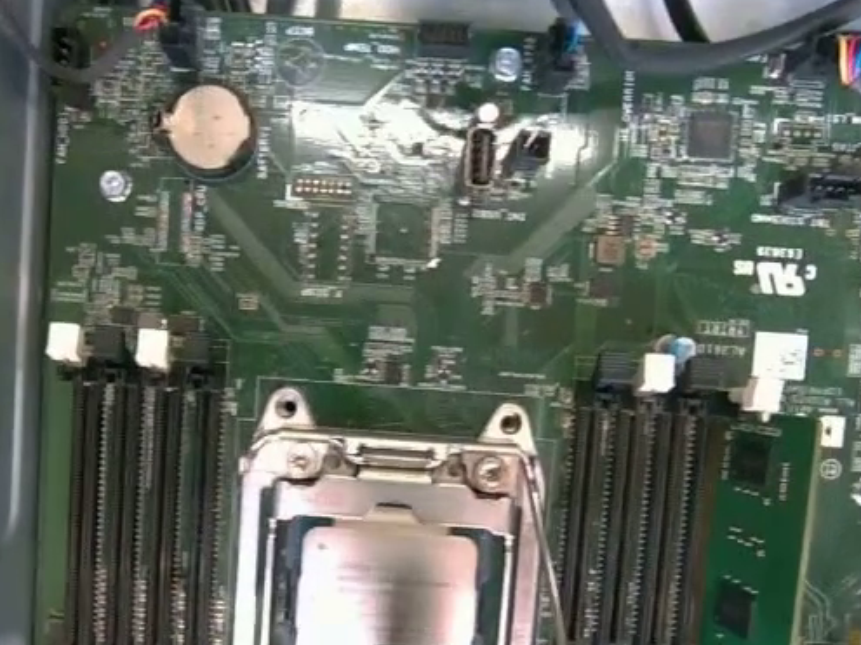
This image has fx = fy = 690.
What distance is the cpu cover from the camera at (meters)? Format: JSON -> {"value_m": 0.17}
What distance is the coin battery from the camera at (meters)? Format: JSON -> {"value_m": 0.16}
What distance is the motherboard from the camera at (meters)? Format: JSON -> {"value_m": 0.17}
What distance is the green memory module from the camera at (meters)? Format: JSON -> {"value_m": 0.15}
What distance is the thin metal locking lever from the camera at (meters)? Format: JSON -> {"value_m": 0.17}
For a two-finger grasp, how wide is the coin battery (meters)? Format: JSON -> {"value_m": 0.02}
